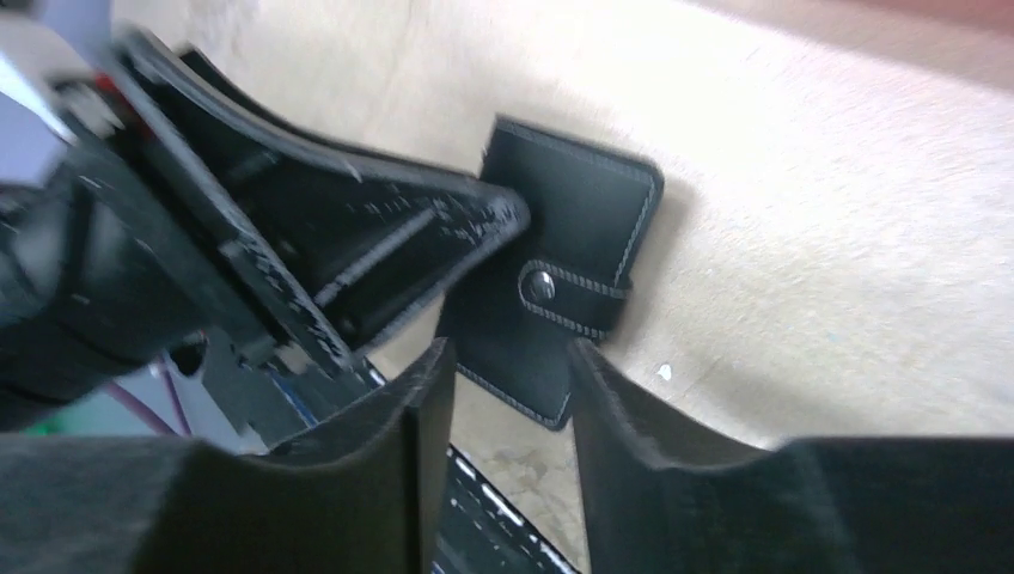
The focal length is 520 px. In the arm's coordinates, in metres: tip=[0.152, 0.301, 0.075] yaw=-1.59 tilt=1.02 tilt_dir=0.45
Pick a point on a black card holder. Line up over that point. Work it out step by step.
Black card holder: at (543, 295)
Where the gripper would land: (610, 330)
Error right in the picture ≈ -0.017 m
Error up in the picture ≈ 0.014 m
Picture right, in the arm's axes = (cos(yaw), sin(yaw)) = (cos(-1.59), sin(-1.59)) = (-0.019, -1.000)
Picture up, in the arm's axes = (-sin(yaw), cos(yaw)) = (1.000, -0.019)
Move = error right × picture right + error up × picture up = -0.017 × (-0.019, -1.000) + 0.014 × (1.000, -0.019) = (0.014, 0.017) m
Goal = tip + move = (0.152, 0.301) + (0.014, 0.017) = (0.166, 0.318) m
Length of the move = √(0.014² + 0.017²) = 0.022 m
Lined up before moving (within 0.02 m)? 0.022 ≥ 0.02, so no
